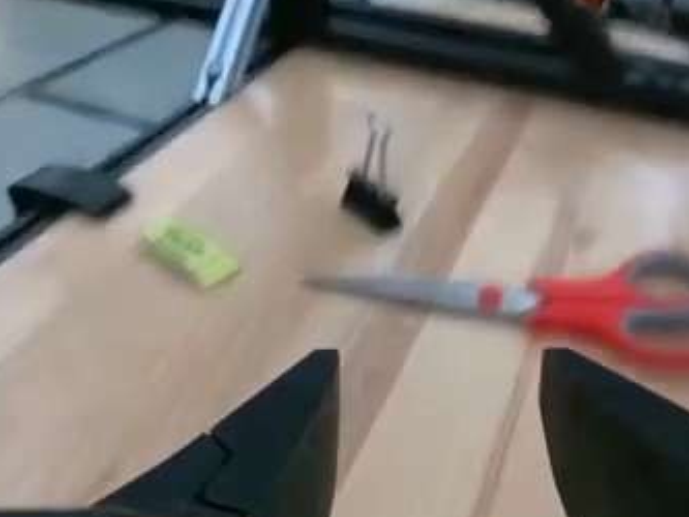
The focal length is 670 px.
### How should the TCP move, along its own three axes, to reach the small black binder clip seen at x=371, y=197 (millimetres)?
It's 12 millimetres to the left, 31 millimetres down and 223 millimetres forward in the gripper's frame.

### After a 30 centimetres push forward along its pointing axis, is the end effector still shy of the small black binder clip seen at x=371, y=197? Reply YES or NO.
NO.

